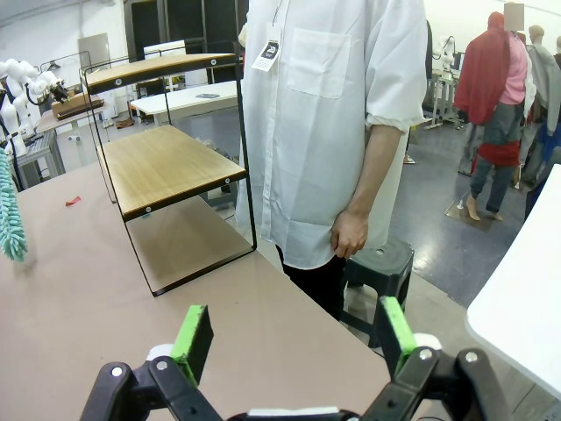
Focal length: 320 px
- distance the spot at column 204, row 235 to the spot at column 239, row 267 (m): 0.13
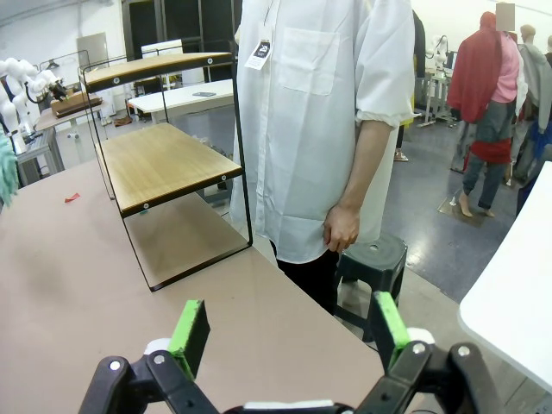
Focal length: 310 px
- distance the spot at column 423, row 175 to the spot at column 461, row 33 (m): 2.64
